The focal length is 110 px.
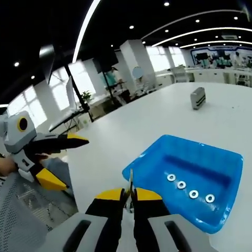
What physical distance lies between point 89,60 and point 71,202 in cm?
464.6

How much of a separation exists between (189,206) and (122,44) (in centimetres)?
449.2

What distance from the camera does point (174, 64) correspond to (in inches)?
197.65

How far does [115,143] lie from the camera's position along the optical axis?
14.53 inches

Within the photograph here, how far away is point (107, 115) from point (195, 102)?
54.4 centimetres

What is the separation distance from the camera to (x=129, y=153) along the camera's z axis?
0.288m

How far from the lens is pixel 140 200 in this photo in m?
0.072

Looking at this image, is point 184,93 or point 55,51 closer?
point 55,51

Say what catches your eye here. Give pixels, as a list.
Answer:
- tweezers (130, 181)

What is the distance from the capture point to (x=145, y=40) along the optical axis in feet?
11.850

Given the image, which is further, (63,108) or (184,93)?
(63,108)

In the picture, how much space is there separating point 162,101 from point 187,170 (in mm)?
489

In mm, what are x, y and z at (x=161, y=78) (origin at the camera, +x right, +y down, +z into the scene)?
(1054, -1412, 2979)

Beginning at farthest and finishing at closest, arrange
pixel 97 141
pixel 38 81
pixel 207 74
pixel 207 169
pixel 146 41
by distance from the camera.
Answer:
pixel 146 41, pixel 38 81, pixel 207 74, pixel 97 141, pixel 207 169

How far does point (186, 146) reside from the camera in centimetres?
17.7

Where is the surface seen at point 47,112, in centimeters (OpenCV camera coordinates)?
(-282.5, -55.7, 327.3)

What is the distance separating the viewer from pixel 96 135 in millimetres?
490

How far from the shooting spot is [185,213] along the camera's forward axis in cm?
10.5
